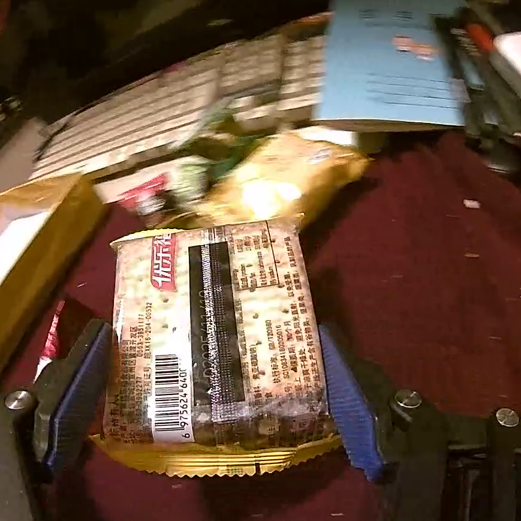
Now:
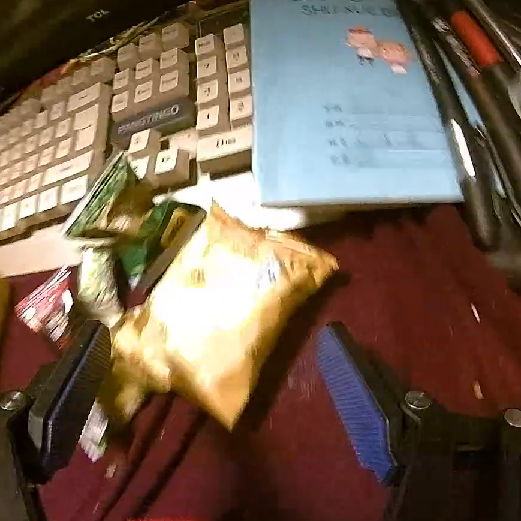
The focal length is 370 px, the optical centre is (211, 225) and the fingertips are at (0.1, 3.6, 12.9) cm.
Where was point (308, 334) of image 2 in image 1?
[342, 216]
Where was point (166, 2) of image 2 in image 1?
[267, 16]
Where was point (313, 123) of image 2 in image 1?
[359, 80]
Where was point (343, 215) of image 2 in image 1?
[381, 149]
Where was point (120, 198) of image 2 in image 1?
[220, 126]
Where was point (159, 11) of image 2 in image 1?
[264, 26]
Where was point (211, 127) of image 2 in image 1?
[293, 93]
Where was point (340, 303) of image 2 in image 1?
[369, 197]
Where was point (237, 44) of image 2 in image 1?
[318, 47]
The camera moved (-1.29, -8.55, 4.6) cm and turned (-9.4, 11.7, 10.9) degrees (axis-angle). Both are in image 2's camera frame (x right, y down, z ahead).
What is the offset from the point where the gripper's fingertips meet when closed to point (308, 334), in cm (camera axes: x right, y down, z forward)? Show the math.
Same point in image 1: (342, 216)
Lens distortion: small
Without the rotation = (342, 216) rotated by (9.4, -11.7, -10.9) degrees = (254, 139)
Parallax in y = 139 - 334 = -195 px
Pixels from centre = 139 - 225 = -86 px
Depth = (focal length × move down - pixels from centre × move ahead) / parallax = (370 × (-8.55) - (-86) × 4.6) / (-195) = (-3163.5 - (-395.6)) / (-195) = -2767.9 / (-195) = 14.2 cm
Right of the camera ≈ 4.0 cm
Down from the camera ≈ 4.4 cm
From the fingertips = (right, down, depth) - fingertips = (4.0, 4.4, 14.2) - (0.1, 3.6, 12.9) = (3.9, 0.8, 1.3) cm
Between the fingers? maybe
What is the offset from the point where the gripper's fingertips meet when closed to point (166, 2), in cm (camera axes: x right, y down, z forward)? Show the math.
Same point in image 1: (267, 16)
Lens distortion: large, but it mostly cancels out here
Without the rotation = (267, 16) rotated by (9.4, -11.7, -10.9) degrees = (142, -74)
Parallax in y = -74 - 2 = -76 px
Pixels from centre = -74 - 225 = -299 px
Depth = (focal length × move down - pixels from centre × move ahead) / parallax = (370 × (-8.55) - (-299) × 4.6) / (-76) = (-3163.5 - (-1375.4)) / (-76) = -1788.1 / (-76) = 23.5 cm
Right of the camera ≈ -3.3 cm
Down from the camera ≈ -16.5 cm
From the fingertips = (right, down, depth) - fingertips = (-3.3, -16.5, 23.5) - (0.1, 3.6, 12.9) = (-3.4, -20.1, 10.6) cm
Between the fingers? no
